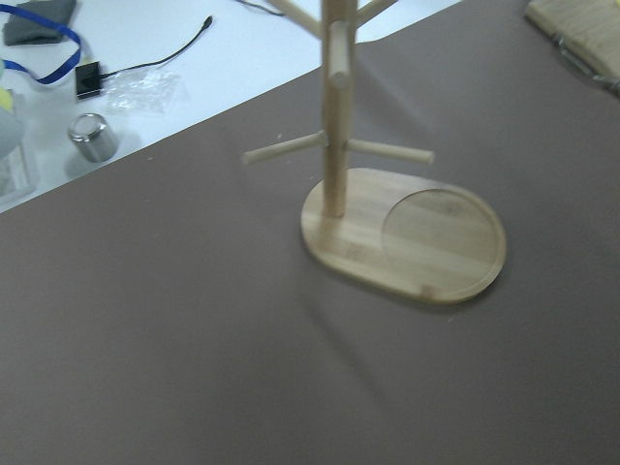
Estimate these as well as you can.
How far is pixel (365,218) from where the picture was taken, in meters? Looks like 0.493 meters.
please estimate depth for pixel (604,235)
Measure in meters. Roughly 0.477 meters from the viewpoint.
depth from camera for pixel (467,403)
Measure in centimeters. 40.5 centimeters or so.
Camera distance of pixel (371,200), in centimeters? Close to 50.3 centimeters.
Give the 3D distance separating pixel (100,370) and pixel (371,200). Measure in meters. 0.328 meters
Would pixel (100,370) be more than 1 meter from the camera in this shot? no
